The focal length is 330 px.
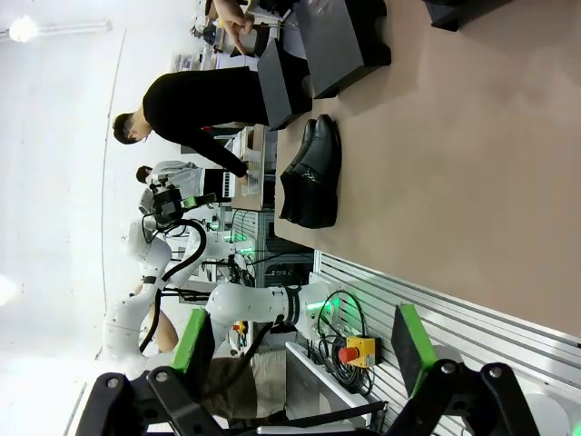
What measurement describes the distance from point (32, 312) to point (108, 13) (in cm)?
516.2

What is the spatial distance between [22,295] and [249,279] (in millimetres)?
4454

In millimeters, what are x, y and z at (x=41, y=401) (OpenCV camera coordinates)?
(-3010, 2129, 2680)

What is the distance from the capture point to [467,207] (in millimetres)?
392

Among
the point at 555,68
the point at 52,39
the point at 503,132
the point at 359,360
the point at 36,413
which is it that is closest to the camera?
the point at 555,68

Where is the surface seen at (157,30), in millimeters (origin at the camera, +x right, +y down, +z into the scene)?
(-2283, -3302, 4583)

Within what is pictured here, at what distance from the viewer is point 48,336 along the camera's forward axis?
13.350ft

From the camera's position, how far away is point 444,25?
374mm

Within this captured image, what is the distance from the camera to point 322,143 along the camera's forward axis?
741 mm

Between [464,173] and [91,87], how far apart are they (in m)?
5.582

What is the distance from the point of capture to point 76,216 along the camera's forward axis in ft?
13.962

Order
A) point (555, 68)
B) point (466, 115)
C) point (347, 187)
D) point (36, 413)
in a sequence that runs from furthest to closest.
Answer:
point (36, 413)
point (347, 187)
point (466, 115)
point (555, 68)

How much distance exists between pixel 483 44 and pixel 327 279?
2.911ft

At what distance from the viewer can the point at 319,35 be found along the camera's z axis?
0.624 m

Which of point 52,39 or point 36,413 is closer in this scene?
point 36,413

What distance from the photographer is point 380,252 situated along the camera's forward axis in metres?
0.584

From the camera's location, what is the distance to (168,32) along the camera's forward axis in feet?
15.308

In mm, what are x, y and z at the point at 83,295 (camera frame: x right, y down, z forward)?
(-3215, 1098, 4302)

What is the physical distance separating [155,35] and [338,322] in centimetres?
557.8

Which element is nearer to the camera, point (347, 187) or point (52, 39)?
point (347, 187)

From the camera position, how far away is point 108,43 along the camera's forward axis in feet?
14.065

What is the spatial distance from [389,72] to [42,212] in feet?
17.555

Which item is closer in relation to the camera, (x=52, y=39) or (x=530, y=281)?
(x=530, y=281)
